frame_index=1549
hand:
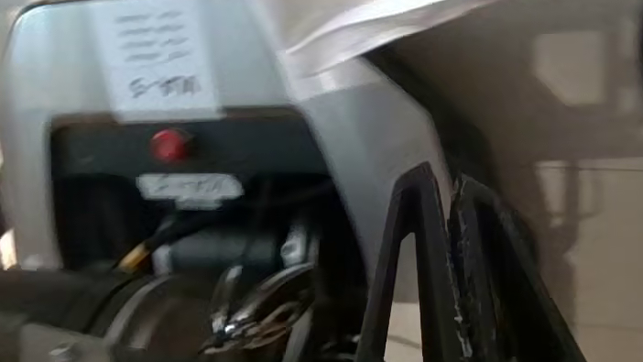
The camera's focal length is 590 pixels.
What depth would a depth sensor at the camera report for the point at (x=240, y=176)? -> 21.7 inches
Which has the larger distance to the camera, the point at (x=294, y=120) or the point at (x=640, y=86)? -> The point at (x=640, y=86)
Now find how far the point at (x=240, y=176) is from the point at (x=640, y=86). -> 16.6 inches
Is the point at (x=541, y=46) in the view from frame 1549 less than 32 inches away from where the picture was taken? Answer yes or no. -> Yes
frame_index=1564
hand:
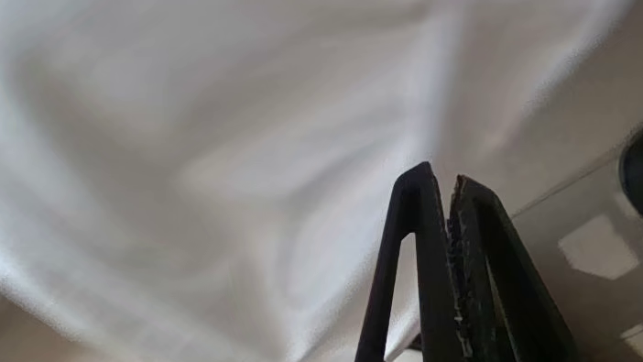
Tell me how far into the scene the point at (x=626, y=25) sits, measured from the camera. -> 24.4 inches
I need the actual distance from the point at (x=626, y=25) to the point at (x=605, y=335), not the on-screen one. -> 14.7 inches
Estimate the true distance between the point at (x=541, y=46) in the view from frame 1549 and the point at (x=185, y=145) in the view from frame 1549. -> 14.9 inches
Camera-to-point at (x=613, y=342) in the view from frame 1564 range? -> 27.2 inches
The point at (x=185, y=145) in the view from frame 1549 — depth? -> 21.9 inches
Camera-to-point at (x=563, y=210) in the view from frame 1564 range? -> 27.3 inches
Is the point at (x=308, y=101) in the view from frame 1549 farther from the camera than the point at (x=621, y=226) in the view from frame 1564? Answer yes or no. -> No
